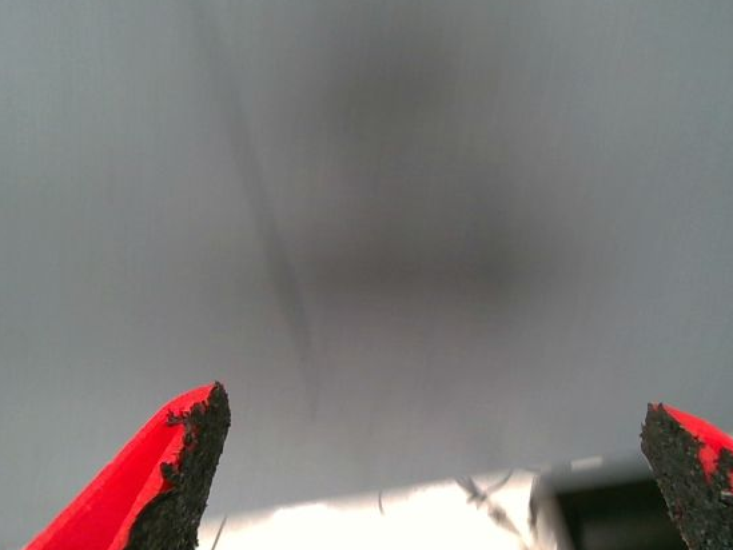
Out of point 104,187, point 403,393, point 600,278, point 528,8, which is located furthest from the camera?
point 403,393

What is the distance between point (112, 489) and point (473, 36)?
141mm

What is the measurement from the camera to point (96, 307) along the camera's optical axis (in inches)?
7.48

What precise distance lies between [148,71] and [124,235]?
5.5cm

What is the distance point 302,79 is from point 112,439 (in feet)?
0.555

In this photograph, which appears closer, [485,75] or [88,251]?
[485,75]

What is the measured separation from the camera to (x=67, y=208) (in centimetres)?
17.1

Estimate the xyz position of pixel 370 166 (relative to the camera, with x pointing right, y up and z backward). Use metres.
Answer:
(0.001, 0.035, -0.167)

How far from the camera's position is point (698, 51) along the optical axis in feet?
0.498

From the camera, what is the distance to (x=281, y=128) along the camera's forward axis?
0.160m

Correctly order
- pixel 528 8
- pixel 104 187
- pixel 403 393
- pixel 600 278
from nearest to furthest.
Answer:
1. pixel 528 8
2. pixel 104 187
3. pixel 600 278
4. pixel 403 393

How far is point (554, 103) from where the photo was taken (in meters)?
0.159

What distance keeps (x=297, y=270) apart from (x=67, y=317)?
8.6 centimetres

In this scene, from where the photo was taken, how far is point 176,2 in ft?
0.471

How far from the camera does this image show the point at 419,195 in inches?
6.78

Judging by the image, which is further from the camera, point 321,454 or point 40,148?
point 321,454

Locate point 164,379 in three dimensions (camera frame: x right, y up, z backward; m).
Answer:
(-0.079, -0.041, -0.207)

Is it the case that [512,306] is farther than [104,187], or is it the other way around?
[512,306]

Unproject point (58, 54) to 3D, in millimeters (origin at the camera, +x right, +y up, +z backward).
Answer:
(-86, 62, -149)

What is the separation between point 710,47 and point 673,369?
0.414 feet

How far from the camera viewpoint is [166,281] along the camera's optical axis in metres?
0.185

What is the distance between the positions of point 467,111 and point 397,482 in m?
0.168

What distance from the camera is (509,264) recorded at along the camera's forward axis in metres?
0.186
